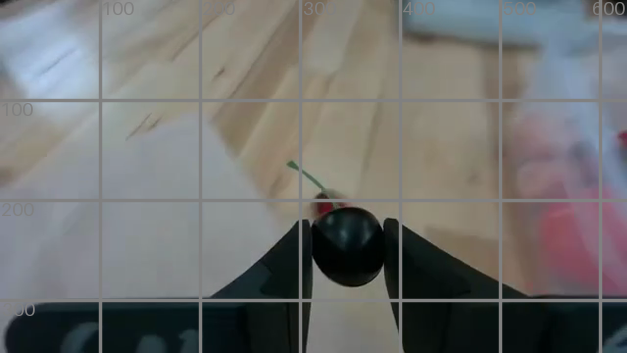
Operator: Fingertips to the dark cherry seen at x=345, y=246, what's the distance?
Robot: 1.5 cm
